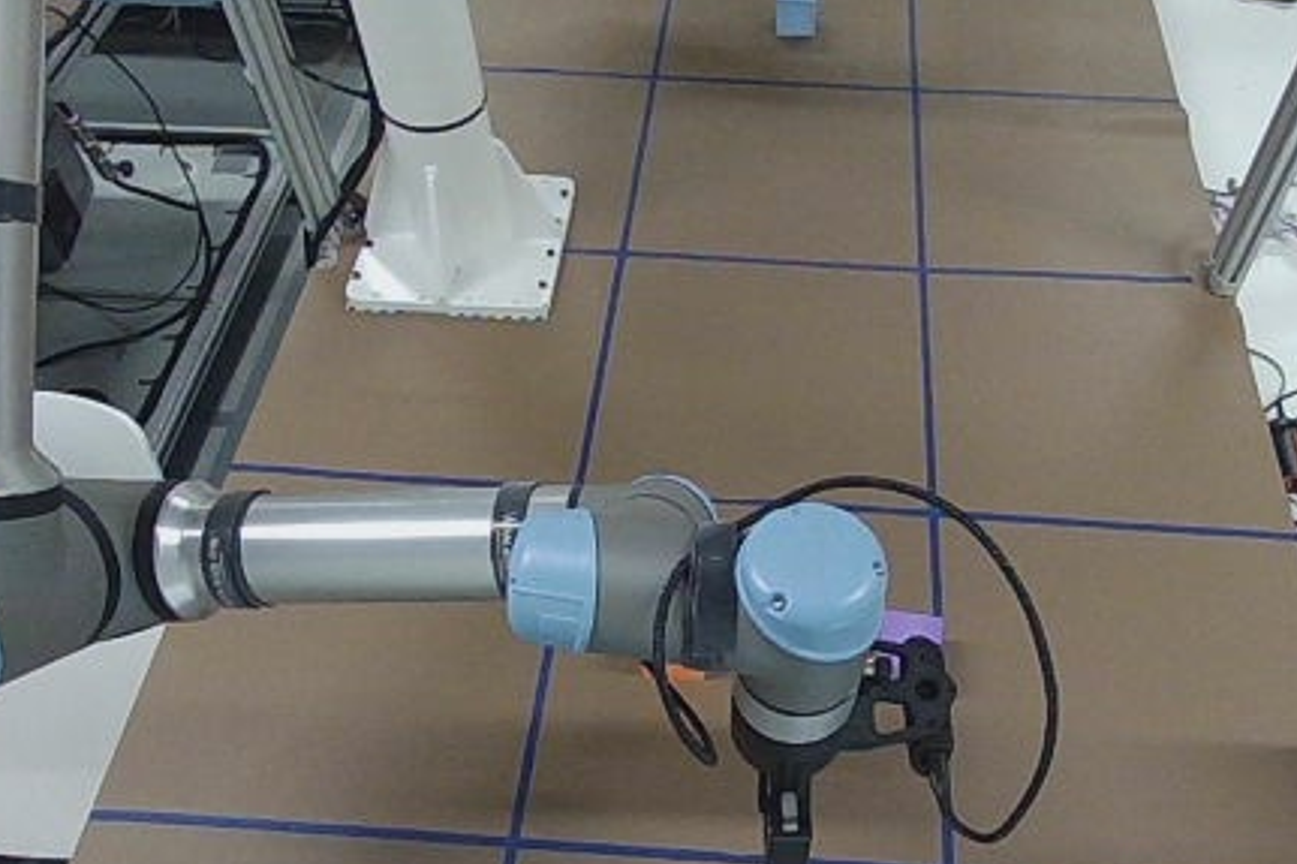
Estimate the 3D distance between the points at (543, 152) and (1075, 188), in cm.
76.1
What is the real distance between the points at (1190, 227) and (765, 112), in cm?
62.8
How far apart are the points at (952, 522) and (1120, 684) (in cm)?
24.7
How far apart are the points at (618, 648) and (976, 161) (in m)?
1.253
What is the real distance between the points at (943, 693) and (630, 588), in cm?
22.5
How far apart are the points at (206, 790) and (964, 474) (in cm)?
85.2
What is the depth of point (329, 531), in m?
0.706
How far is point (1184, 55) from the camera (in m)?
1.928
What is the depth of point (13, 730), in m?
1.506
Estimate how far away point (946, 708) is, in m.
0.672
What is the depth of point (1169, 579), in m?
1.188
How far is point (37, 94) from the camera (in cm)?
58.0
